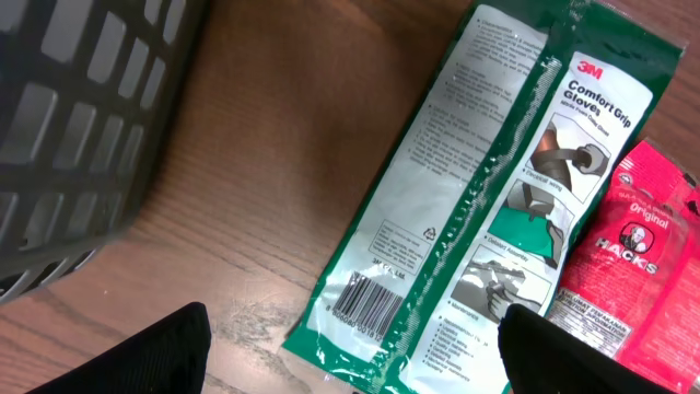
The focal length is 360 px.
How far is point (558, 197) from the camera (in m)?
0.221
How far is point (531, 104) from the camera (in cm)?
22.5
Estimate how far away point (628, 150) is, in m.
0.232
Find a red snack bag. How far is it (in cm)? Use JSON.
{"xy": [626, 306], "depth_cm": 21.0}
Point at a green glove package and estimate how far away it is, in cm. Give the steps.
Pixel: (552, 78)
Opposite edges: (394, 149), (568, 245)
Size in pixels = √((568 - 394)² + (245 - 149)²) = 199 px
Actual size ≈ 12.6 cm
Depth = focal length × actual size / size in pixels = 360 × 12.6 / 199 = 22.8 cm
